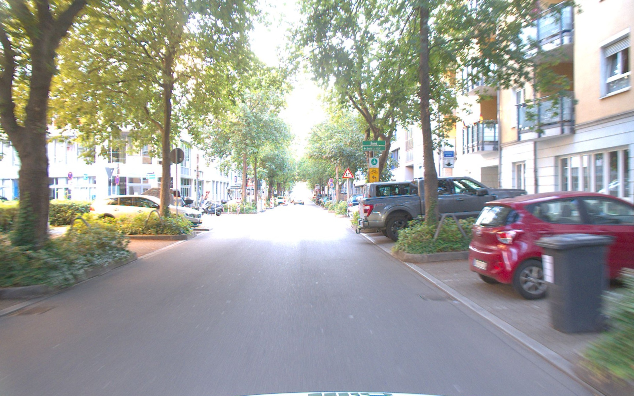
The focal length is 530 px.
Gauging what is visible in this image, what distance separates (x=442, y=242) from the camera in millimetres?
12796

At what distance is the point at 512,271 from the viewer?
7.90m

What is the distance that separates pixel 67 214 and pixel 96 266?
17765mm

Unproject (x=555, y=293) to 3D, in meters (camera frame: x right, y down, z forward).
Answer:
(2.71, 1.09, 6.19)

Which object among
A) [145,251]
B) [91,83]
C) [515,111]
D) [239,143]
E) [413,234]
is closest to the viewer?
[413,234]

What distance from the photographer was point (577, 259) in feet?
19.5

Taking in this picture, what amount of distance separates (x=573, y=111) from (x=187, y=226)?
14.2 meters

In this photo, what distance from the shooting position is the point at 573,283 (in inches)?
233

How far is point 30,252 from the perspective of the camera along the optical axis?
29.7 feet

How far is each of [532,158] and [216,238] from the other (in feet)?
41.4

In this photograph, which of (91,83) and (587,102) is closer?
(587,102)

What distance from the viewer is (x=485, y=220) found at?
29.0 ft

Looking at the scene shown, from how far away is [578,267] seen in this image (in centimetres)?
589

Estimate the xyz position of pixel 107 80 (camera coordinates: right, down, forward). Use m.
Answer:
(-8.18, -4.18, 20.35)

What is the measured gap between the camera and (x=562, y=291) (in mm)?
6040

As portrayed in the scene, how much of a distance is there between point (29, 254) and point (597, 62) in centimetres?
1611

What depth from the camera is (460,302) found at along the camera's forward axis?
7.85 metres

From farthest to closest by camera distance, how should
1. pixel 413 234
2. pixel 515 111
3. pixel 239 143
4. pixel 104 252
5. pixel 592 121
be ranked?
pixel 239 143, pixel 515 111, pixel 592 121, pixel 413 234, pixel 104 252

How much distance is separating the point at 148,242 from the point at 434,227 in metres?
10.0

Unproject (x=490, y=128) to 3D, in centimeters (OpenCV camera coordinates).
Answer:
(771, -289, 2439)

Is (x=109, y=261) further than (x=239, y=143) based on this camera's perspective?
No

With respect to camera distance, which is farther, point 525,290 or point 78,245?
point 78,245

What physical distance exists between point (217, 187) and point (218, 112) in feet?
157
